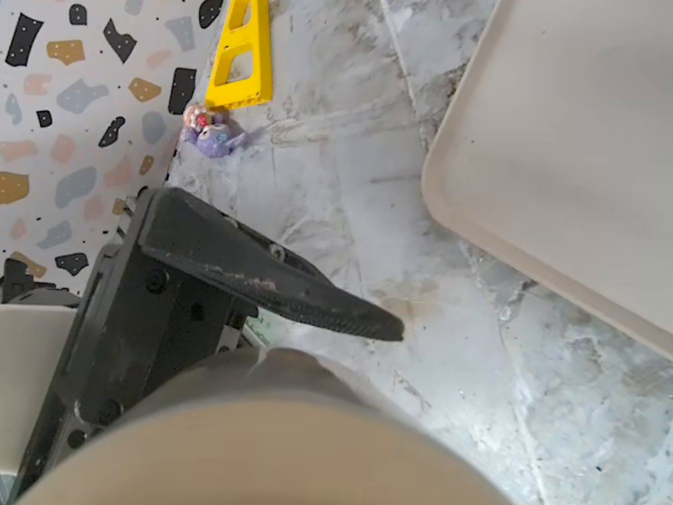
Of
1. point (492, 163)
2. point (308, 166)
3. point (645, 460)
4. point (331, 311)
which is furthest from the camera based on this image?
point (308, 166)

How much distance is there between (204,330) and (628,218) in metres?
0.245

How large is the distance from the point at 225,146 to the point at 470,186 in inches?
10.53

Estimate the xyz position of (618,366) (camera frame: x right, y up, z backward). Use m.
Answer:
(0.146, -0.056, -0.327)

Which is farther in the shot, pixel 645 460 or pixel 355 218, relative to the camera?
pixel 355 218

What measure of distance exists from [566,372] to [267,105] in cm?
34.8

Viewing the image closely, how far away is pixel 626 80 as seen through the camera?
338 mm

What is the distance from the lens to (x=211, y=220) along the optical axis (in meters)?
0.161

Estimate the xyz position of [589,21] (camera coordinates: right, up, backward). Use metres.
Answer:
(0.143, 0.124, -0.354)

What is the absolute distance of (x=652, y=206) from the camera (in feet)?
1.057

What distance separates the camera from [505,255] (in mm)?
366

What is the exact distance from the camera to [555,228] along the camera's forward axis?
0.354 metres

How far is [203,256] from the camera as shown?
0.520 feet

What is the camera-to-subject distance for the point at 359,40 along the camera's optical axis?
48.2 cm

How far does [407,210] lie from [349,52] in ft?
0.479

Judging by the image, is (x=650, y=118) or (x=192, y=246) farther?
(x=650, y=118)

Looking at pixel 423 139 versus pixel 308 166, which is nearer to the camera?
pixel 423 139

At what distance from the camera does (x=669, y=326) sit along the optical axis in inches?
12.25

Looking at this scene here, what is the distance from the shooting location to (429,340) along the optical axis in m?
0.404

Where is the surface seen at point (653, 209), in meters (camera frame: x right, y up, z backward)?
(0.161, 0.021, -0.322)

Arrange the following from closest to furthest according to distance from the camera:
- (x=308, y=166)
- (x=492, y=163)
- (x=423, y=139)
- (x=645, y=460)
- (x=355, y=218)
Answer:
(x=645, y=460) < (x=492, y=163) < (x=423, y=139) < (x=355, y=218) < (x=308, y=166)

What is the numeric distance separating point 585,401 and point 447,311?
3.81 inches

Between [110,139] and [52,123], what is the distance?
2.82 inches
